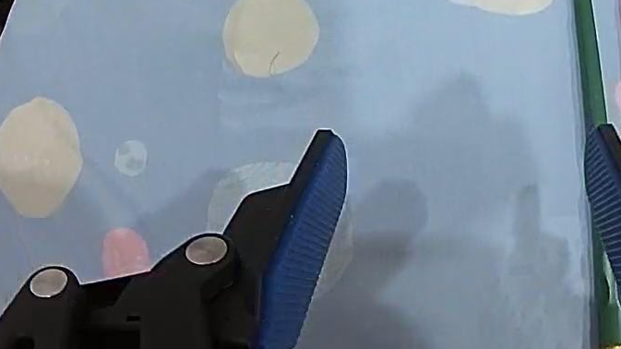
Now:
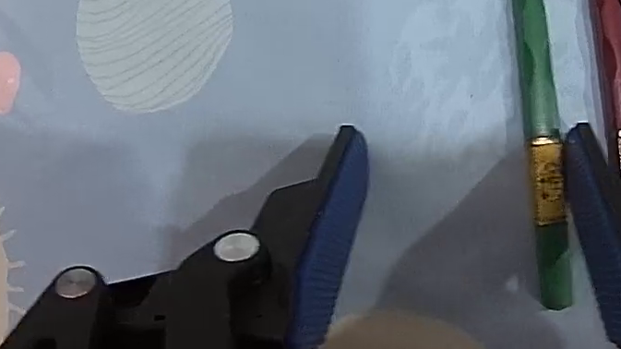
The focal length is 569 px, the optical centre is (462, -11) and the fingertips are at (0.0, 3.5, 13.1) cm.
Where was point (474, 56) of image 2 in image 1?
[550, 280]
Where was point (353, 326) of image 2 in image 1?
out of view
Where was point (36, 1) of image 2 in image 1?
[162, 190]
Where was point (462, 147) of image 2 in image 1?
[537, 348]
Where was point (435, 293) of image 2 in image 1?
out of view
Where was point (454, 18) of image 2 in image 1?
[536, 250]
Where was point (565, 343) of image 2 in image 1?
out of view
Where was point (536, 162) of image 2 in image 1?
out of view
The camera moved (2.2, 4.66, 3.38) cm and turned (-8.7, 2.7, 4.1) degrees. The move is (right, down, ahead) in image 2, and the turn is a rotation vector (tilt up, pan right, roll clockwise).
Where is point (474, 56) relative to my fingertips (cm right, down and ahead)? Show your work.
Match in image 1: (550, 280)
Lens distortion: too large to triangulate
Depth by eye ≈ 13.5 cm
Right of the camera = (x - centre x) × depth / focal length = (474 - 462) × 13.5 / 569 = 0.3 cm
Down from the camera = (y - centre y) × depth / focal length = (56 - (-11)) × 13.5 / 569 = 1.6 cm
Offset = (right, down, depth) - fingertips = (0.3, 1.6, 13.5) - (0.0, 3.5, 13.1) = (0.3, -1.9, 0.4) cm
Between the fingers? maybe
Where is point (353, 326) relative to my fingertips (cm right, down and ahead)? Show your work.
Match in image 1: out of view, so can't triangulate
Depth by eye ≈ 11.1 cm
Right of the camera ≈ -2.5 cm
Down from the camera ≈ 7.6 cm
Offset = (right, down, depth) - fingertips = (-2.5, 7.6, 11.1) - (0.0, 3.5, 13.1) = (-2.5, 4.1, -2.0) cm
Between the fingers? no
